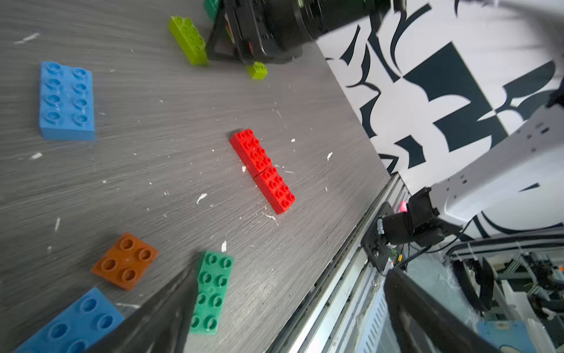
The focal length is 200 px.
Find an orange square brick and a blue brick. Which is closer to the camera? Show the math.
Orange square brick: pixel (125, 261), depth ≈ 16.0 cm
Blue brick: pixel (72, 324), depth ≈ 12.9 cm
Depths: 12.9 < 16.0
Closer: blue brick
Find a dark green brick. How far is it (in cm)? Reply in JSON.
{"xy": [211, 293], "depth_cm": 18.9}
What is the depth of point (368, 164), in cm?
59.6
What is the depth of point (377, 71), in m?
0.68
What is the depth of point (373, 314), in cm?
34.6
